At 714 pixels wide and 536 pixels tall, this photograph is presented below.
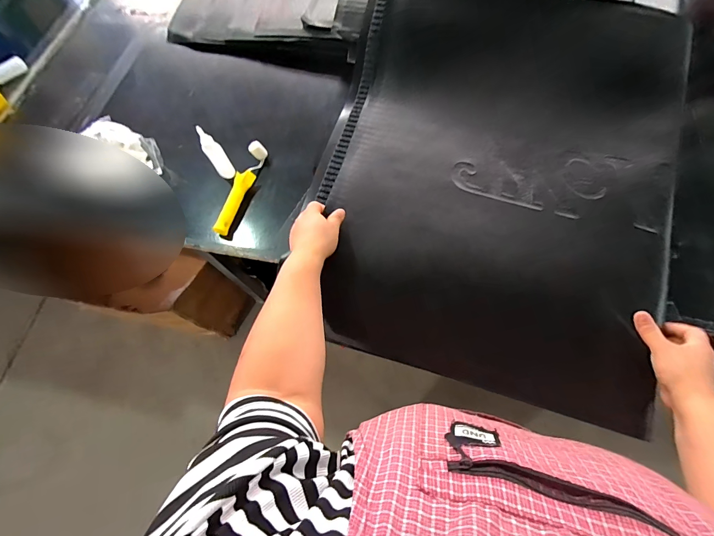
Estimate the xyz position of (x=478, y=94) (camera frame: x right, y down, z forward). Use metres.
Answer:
(0.243, -0.345, 0.642)

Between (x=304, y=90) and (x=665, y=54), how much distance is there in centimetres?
73.9

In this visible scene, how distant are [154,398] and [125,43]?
1326mm

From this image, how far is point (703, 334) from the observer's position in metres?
0.449

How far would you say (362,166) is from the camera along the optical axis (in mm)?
620

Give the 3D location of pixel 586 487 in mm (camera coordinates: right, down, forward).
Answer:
(154, 148, 216)

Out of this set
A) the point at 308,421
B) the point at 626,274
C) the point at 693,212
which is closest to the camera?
the point at 308,421

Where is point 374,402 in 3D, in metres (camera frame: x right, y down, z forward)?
(0.061, 0.476, 1.138)

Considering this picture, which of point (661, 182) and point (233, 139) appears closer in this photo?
point (661, 182)

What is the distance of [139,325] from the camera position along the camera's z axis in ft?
4.703

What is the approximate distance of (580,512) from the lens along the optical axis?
202mm

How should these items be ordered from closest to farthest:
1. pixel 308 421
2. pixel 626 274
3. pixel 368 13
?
pixel 308 421 → pixel 626 274 → pixel 368 13

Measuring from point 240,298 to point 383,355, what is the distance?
0.884 metres

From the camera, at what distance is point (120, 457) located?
133.2 centimetres

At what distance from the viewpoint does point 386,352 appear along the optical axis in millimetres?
555

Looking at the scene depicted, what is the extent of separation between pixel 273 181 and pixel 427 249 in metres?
0.345

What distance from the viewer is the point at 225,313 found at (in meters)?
1.241

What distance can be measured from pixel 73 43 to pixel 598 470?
131.2 centimetres

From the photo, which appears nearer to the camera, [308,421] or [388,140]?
[308,421]

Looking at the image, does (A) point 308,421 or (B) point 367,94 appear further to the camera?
(B) point 367,94

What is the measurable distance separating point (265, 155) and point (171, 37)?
499 mm

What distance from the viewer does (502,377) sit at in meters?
0.520

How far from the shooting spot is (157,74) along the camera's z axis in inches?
31.42
